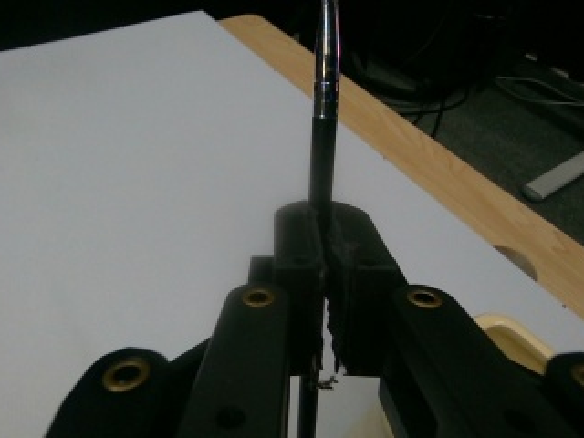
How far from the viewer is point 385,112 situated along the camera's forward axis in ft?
1.655

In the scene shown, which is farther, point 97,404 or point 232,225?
point 232,225

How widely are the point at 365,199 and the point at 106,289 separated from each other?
23.3 cm

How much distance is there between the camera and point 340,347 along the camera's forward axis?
8.1 centimetres

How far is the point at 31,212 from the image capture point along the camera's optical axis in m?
0.327

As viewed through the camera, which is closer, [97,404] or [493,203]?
[97,404]

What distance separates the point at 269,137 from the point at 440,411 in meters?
0.384

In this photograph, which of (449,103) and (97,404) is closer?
(97,404)

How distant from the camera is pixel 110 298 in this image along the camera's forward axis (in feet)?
0.933

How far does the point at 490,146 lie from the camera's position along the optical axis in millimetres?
1542

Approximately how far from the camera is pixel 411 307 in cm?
7.0

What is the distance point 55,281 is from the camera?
28.9cm

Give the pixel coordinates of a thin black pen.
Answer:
(323,110)

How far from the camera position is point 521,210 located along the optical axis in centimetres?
41.2

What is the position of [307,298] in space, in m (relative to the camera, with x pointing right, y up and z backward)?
(0.003, -0.016, -0.080)

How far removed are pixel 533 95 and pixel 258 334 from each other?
211.1cm

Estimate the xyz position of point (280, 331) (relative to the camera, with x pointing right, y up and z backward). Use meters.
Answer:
(-0.002, -0.018, -0.064)

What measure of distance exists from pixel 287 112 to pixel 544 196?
1238 millimetres
